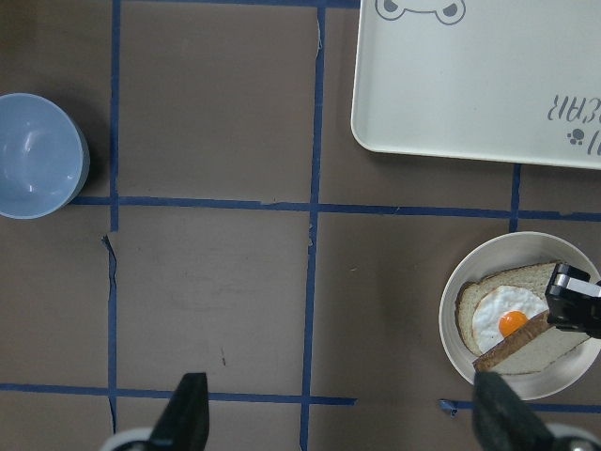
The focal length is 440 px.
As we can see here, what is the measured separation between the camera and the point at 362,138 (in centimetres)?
51.3

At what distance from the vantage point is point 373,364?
536 mm

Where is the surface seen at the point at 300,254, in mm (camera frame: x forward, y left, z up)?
(527, 4, -32)

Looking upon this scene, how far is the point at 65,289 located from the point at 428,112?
19.14 inches

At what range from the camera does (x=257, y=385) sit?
53.8 cm

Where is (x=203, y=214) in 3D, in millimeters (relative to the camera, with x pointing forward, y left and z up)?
(523, 120, 15)

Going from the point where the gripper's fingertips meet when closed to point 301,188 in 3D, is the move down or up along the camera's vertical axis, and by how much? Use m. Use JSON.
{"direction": "up", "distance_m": 0.104}

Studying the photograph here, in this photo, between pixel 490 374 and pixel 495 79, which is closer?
pixel 490 374

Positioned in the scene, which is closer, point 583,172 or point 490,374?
point 490,374

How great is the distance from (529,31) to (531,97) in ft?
0.249

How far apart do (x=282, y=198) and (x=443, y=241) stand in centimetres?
20.1

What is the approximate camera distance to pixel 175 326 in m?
0.533

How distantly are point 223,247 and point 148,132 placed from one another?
162mm

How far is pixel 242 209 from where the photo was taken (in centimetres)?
52.3

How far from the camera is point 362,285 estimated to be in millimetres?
529

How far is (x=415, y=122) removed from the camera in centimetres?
51.4

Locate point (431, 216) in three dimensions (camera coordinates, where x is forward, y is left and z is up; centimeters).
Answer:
(52.3, -15.4, 1.3)

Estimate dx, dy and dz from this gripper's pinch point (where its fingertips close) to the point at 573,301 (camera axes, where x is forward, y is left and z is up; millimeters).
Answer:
(171, -194, 1)

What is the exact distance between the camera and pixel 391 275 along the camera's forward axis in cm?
52.8

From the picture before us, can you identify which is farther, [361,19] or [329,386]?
[329,386]

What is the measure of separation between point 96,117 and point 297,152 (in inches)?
9.51

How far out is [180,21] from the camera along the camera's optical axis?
0.508 metres

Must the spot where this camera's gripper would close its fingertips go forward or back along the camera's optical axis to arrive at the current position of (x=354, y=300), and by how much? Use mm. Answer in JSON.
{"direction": "forward", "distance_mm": 370}

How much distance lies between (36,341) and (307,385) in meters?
0.338

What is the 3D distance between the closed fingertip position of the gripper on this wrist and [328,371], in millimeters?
395
